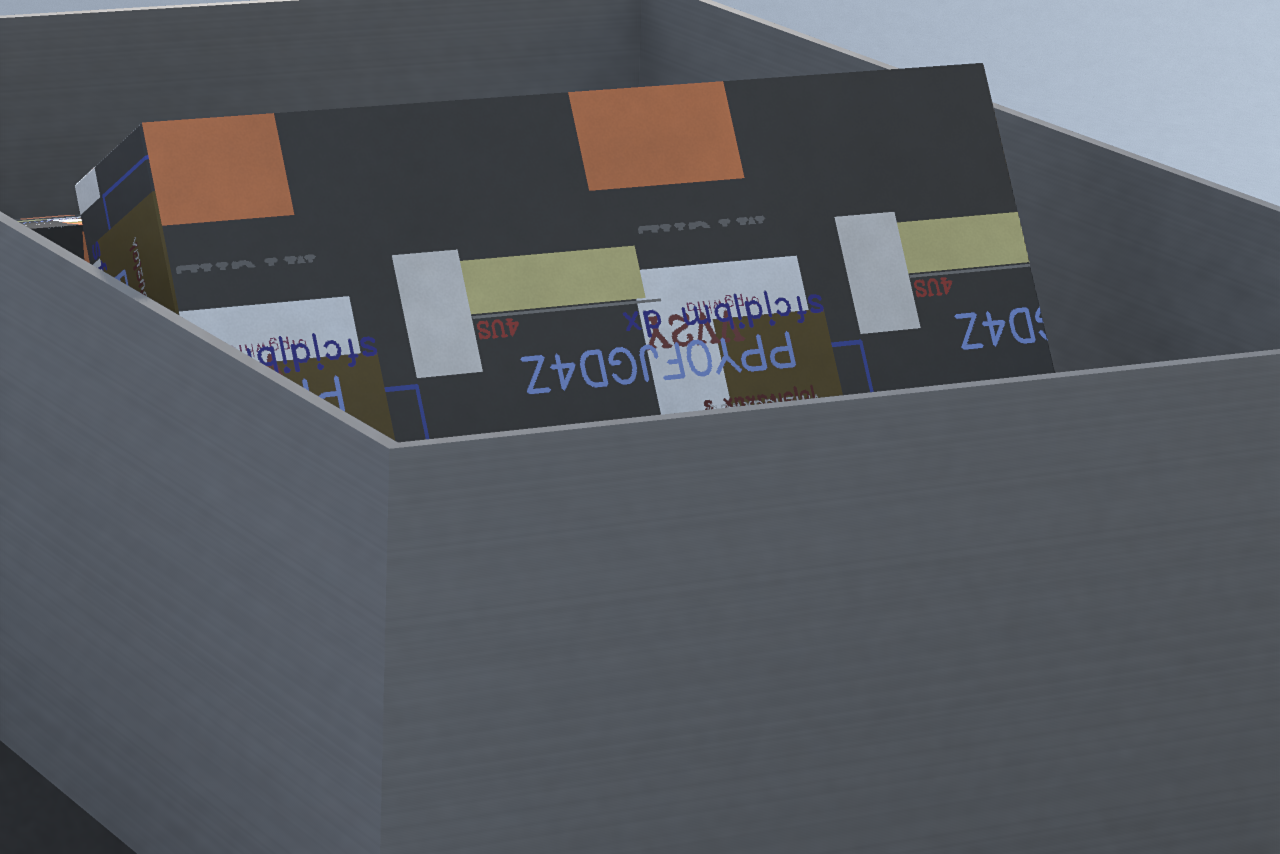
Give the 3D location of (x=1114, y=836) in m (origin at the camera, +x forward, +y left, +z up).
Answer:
(1.456, -0.139, -0.120)

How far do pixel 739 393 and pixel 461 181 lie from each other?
112 millimetres

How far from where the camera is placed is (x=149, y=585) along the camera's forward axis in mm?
1466

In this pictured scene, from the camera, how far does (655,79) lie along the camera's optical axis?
1994mm

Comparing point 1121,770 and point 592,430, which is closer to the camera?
point 592,430

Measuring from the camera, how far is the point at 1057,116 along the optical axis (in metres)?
5.735

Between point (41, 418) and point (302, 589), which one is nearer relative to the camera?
point (302, 589)

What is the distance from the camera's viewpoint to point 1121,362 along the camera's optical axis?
5.626 feet

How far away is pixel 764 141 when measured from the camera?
1.616 m

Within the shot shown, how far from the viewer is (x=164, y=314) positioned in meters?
1.439

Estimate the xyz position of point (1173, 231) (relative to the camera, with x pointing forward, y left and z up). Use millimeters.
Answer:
(1679, -180, 66)

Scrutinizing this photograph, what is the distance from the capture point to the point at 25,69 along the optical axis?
1878 mm

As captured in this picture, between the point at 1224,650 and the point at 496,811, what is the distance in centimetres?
23.9

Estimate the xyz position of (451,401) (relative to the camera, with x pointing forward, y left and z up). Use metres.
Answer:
(1.541, 0.058, 0.008)

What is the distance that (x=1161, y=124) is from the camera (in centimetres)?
571.2

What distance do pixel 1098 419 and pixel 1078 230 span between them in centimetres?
32.3

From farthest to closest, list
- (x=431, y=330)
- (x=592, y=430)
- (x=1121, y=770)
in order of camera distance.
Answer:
(x=431, y=330), (x=1121, y=770), (x=592, y=430)

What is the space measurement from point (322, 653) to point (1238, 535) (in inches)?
10.95

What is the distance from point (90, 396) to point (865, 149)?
28.8cm

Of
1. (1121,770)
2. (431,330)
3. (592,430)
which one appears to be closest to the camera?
(592,430)

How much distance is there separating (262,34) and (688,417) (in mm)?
612

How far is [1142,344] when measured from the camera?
170.2cm

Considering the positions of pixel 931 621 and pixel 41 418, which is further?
pixel 41 418
